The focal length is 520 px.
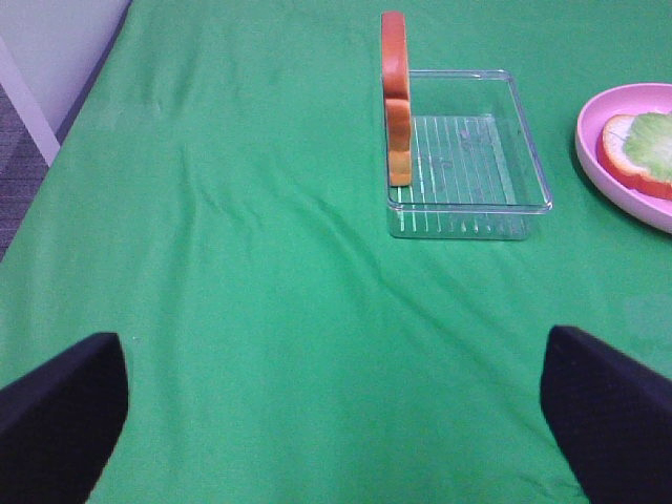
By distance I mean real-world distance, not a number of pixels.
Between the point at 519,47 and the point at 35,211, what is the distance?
1.874 feet

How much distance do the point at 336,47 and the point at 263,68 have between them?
100 mm

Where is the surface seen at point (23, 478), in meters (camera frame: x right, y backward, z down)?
(-0.049, -0.083, 0.040)

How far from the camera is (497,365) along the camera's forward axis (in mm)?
380

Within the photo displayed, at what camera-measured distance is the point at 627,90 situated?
0.553 meters

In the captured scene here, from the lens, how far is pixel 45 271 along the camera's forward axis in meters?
0.433

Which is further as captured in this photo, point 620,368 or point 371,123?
point 371,123

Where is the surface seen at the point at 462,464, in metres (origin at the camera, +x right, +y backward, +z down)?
(0.083, -0.337, 0.152)

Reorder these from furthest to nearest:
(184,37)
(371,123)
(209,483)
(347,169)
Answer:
(184,37), (371,123), (347,169), (209,483)

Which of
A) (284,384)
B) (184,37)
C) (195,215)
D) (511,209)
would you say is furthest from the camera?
(184,37)

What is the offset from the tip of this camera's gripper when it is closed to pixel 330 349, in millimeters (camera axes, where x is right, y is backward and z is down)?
(-3, -267, 58)

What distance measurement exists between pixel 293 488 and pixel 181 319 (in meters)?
0.152

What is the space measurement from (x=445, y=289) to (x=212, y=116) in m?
0.315

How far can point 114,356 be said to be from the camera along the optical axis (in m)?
0.114

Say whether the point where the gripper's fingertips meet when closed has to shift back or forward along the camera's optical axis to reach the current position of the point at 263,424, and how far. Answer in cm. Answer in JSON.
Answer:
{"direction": "forward", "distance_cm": 23.2}

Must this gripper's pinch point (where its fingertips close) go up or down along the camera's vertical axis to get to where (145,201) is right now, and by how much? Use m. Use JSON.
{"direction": "up", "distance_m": 0.058}

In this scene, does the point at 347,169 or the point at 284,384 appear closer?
the point at 284,384

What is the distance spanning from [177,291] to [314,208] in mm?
141

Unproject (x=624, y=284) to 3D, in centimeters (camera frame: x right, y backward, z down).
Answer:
(23.7, -42.7, 4.5)

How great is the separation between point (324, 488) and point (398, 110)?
28.7cm

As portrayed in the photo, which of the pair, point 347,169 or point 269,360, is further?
point 347,169

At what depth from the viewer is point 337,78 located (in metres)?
0.610

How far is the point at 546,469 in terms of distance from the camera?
1.100 ft

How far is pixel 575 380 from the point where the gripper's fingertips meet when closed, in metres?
0.051

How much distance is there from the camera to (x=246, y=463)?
33.7 centimetres

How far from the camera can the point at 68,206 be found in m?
0.479

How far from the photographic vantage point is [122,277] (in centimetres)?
42.9
